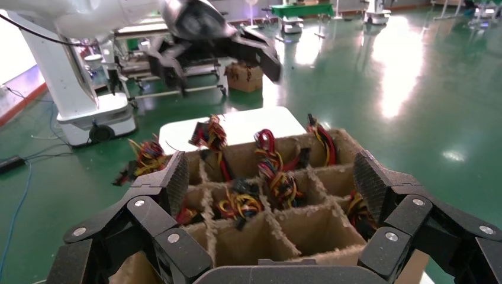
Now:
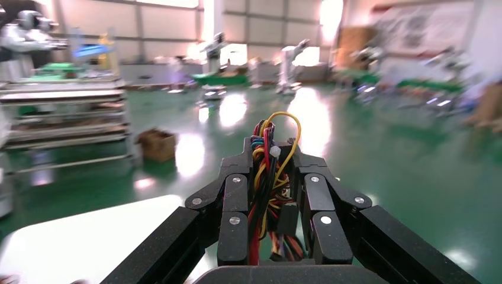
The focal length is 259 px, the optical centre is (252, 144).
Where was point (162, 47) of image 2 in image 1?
out of view
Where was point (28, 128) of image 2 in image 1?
[137, 60]
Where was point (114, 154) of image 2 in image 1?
[206, 84]
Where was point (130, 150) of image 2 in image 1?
[221, 81]
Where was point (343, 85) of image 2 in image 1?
[448, 10]
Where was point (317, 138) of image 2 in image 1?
[411, 71]
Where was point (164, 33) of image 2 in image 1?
out of view
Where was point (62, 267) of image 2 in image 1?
hidden
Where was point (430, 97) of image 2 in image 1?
out of view
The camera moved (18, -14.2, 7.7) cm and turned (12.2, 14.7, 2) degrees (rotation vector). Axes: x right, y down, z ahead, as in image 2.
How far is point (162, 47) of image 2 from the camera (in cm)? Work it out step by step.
Match in image 1: out of view, so can't triangulate
Depth by eye ≈ 676.8 cm
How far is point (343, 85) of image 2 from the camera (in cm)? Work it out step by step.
Match in image 1: (448, 10)
Lens distortion: small
With the camera's turn undone = (448, 10) rotated by (-12.2, -14.7, -2) degrees = (346, 82)
Shift in x = 346 − 343 = 3 px, too small to triangulate
Depth by eye ≈ 831.1 cm
